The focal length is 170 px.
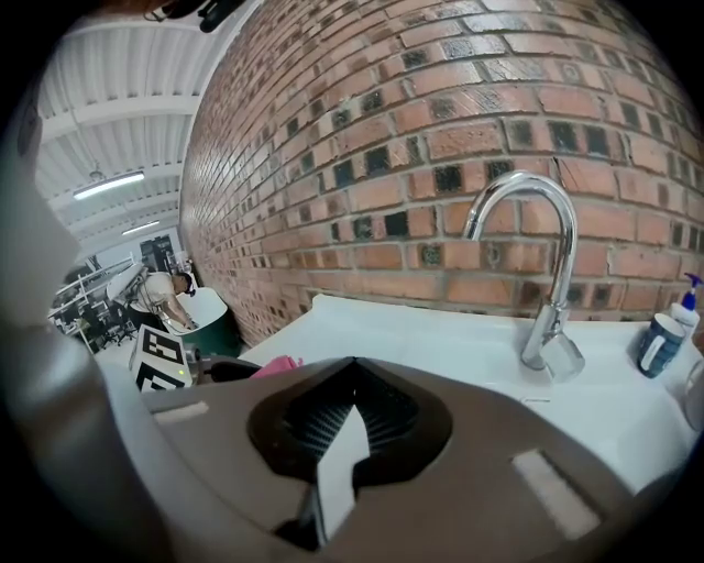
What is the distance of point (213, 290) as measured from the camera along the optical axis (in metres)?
1.85

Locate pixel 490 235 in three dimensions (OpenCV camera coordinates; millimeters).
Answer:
(208, -66, 210)

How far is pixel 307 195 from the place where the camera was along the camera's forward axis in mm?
384

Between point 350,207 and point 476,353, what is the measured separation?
36.3 cm

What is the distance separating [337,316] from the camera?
0.43 metres

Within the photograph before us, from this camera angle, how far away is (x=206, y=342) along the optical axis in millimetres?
1244

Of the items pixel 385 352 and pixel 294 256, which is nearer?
pixel 385 352

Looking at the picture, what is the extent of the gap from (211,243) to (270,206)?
3.849 ft

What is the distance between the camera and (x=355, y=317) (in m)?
0.40

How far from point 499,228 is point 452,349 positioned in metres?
0.21

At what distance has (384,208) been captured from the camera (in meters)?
0.29

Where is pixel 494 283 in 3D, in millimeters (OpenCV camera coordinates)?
(231, 8, 228)

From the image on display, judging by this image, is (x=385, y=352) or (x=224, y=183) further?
(x=224, y=183)

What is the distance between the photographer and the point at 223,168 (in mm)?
631

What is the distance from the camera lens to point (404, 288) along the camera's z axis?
12.99 inches

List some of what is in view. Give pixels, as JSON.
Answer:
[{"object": "faucet", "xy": [568, 256]}]

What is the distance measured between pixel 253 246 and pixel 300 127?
20.25 inches

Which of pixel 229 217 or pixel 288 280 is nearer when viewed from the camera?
pixel 288 280
